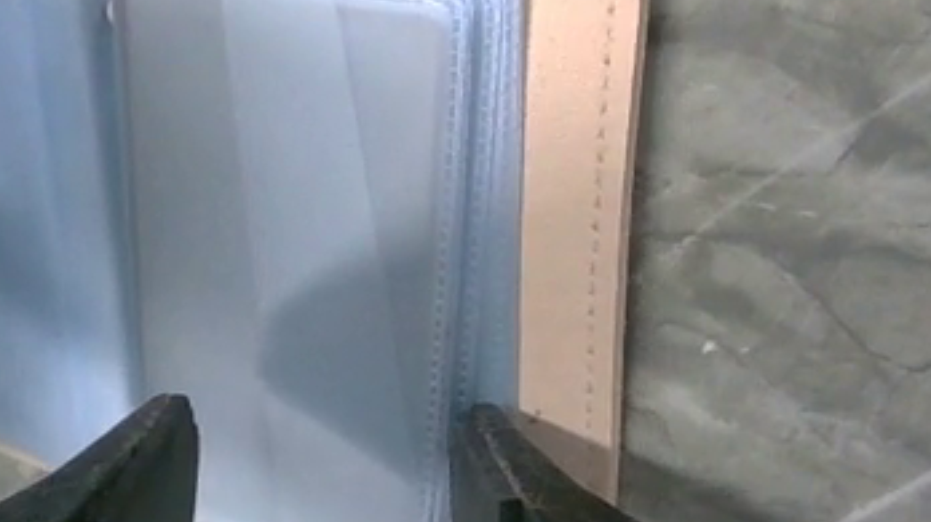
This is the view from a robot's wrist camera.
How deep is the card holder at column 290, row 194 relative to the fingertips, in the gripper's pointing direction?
2.5 cm
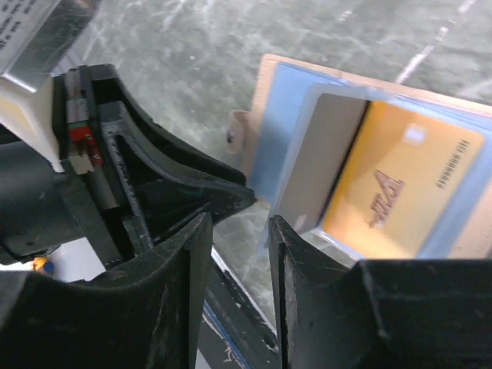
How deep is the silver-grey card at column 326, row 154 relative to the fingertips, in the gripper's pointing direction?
2.3 cm
